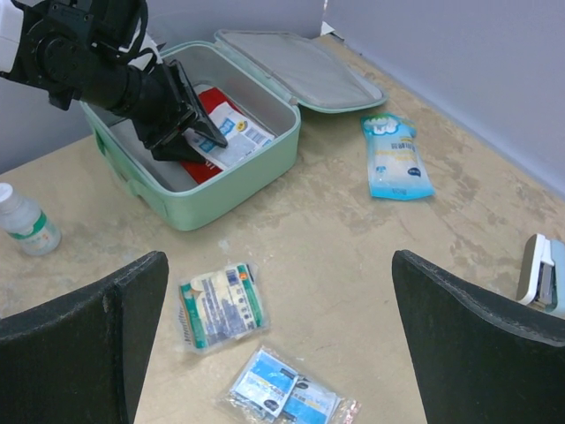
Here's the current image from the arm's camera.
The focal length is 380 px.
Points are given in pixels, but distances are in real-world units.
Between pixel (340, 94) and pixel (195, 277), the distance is 348 mm.
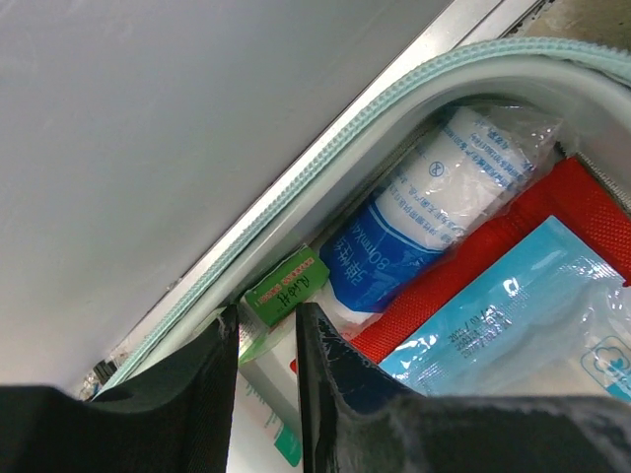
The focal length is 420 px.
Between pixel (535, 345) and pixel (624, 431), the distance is 118 mm.
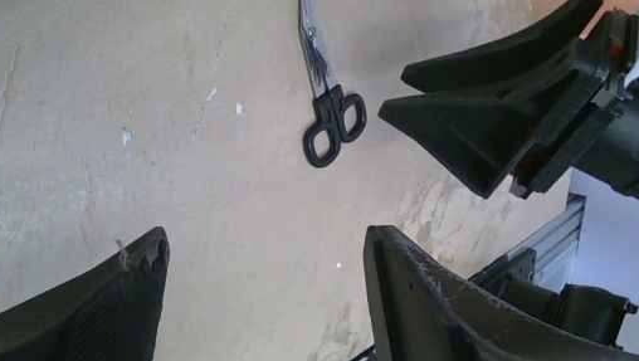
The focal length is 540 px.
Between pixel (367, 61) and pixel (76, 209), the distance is 225 mm.
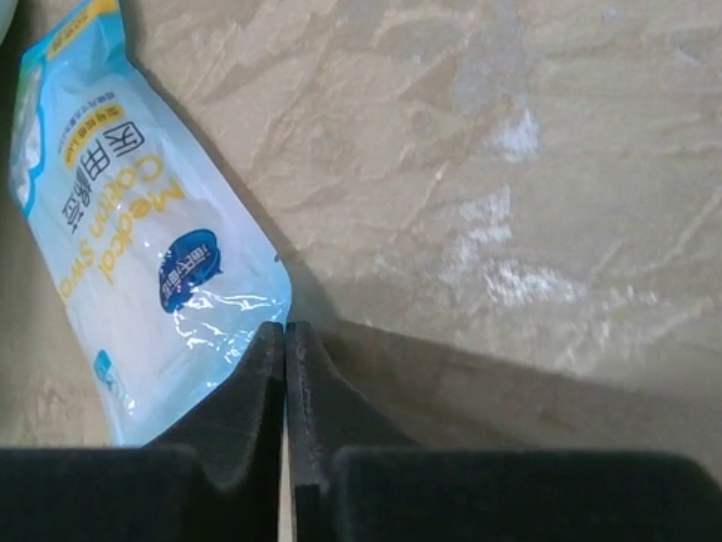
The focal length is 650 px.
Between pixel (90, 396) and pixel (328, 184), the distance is 123 mm.
